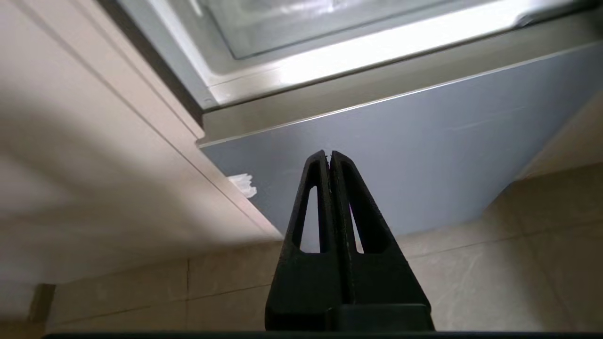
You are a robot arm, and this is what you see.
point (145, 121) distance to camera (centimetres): 49.4
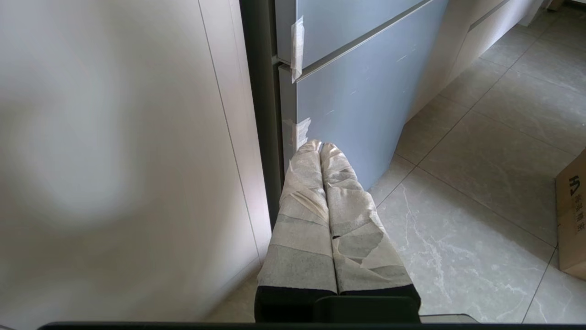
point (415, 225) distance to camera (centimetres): 123.3
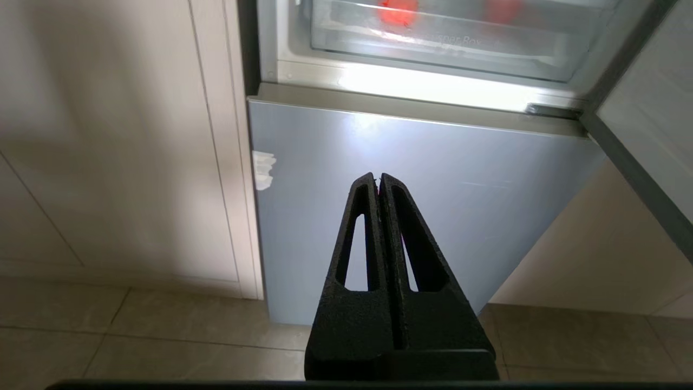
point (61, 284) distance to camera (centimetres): 109.0
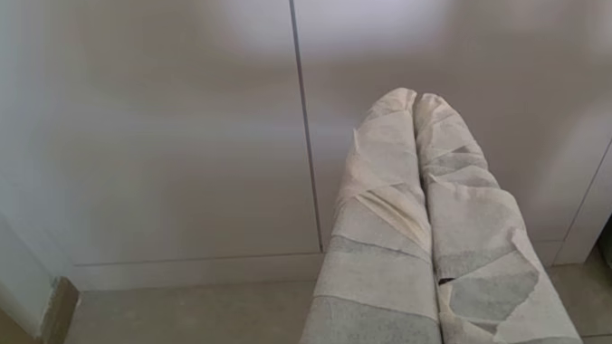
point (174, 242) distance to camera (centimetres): 107.2
